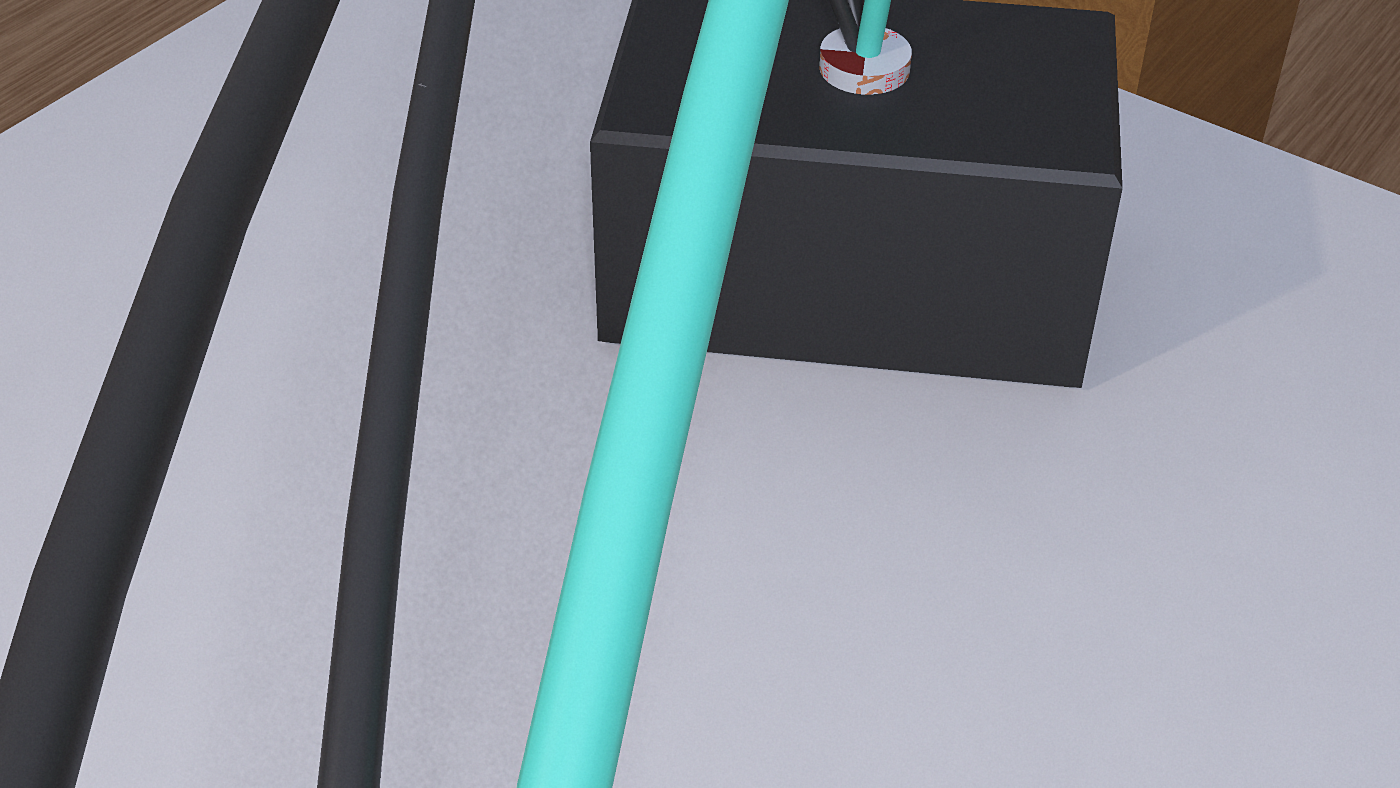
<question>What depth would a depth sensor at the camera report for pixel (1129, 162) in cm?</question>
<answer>about 51.1 centimetres</answer>
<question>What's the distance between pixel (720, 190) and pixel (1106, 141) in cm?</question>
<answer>about 29.8 centimetres</answer>
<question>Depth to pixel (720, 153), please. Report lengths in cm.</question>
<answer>about 13.1 centimetres</answer>
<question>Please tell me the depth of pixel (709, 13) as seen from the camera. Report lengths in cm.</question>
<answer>about 13.8 centimetres</answer>
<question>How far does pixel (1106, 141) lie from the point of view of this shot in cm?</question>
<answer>about 41.2 centimetres</answer>
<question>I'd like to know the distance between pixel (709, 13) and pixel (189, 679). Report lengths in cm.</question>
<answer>about 28.0 centimetres</answer>
